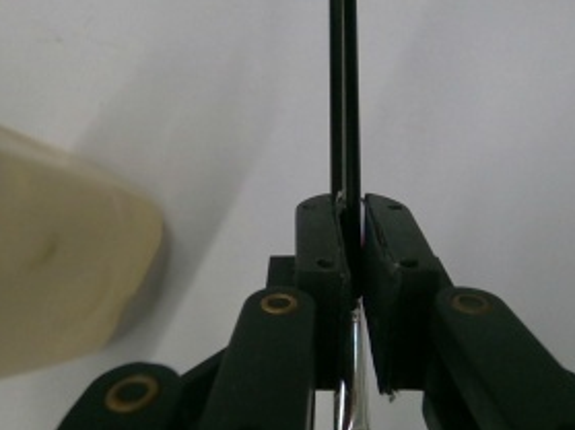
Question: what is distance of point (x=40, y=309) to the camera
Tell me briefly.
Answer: It's about 16.1 centimeters away.

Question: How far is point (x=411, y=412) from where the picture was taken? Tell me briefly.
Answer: About 17.9 centimeters from the camera.

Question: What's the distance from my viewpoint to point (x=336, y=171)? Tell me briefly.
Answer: Looks like 9.2 centimeters.

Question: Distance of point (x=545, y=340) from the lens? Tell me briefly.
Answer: Somewhere near 17.0 centimeters.

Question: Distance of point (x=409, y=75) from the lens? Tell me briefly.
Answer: It's about 19.6 centimeters away.

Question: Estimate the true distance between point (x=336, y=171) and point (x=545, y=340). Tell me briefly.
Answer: 13.2 centimeters

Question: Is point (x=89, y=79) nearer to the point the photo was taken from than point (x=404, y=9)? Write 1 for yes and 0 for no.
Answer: 0

